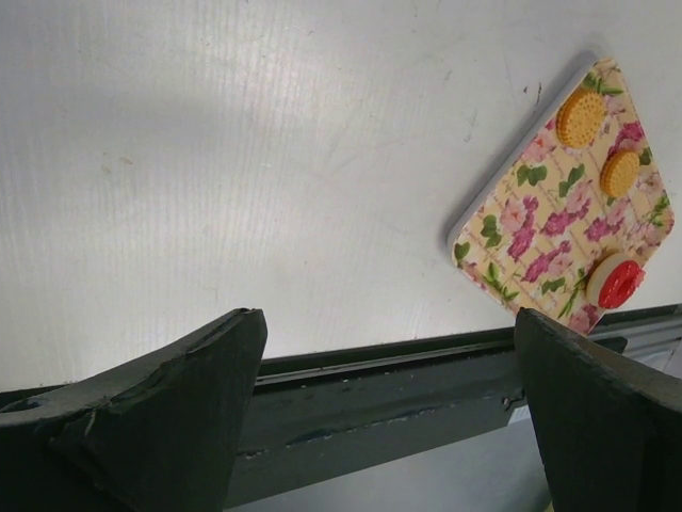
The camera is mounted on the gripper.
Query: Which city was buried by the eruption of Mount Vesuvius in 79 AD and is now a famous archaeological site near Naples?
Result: The city was Pompeii.
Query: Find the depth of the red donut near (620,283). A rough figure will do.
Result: It's 49 cm away.
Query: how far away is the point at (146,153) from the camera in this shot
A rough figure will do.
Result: It's roughly 26 cm from the lens.
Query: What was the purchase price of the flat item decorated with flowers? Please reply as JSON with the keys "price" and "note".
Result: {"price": null, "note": "The price cannot be determined from the photo."}
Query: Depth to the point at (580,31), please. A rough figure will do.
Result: Somewhere near 35 cm.
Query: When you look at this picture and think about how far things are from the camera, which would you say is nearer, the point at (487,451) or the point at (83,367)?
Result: The point at (83,367), I think.
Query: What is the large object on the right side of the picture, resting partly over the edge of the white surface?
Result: It is a flat board or tray with a floral pattern.
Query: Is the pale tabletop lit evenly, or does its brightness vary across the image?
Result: The brightness varies, with a brighter sheen on some parts of the tabletop and duller grey areas elsewhere.
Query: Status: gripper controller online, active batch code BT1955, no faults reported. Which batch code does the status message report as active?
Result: The active batch code is BT1955.
